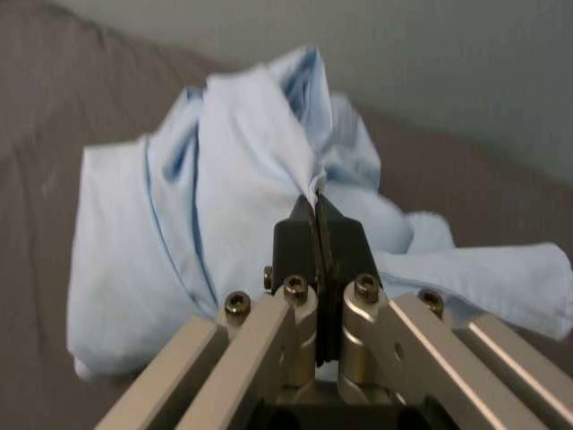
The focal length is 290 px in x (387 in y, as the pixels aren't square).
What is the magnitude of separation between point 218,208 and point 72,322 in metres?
0.126

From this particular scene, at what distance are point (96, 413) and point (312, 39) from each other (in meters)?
0.424

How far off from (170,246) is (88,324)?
0.245 feet

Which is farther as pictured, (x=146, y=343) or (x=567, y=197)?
(x=567, y=197)

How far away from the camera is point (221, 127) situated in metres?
0.194

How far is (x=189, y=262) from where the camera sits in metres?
0.194

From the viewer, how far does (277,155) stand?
0.172 m

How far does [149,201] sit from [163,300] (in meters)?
0.054

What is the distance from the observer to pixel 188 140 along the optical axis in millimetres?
212

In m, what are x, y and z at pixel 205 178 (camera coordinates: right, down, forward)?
(-0.052, -0.018, 0.193)

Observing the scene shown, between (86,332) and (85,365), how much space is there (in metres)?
0.021

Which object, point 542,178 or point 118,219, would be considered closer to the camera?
point 118,219

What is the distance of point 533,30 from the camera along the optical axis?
0.308 meters

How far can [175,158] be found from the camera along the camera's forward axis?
211mm

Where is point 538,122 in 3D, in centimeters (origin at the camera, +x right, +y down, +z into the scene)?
(30.7, -8.4, 34.4)

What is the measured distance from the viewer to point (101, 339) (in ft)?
0.661

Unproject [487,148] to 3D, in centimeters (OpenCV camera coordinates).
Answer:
(27.5, -6.8, 38.6)

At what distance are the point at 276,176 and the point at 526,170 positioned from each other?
14.90 inches

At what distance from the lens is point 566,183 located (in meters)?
0.358

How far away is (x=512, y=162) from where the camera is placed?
378 mm
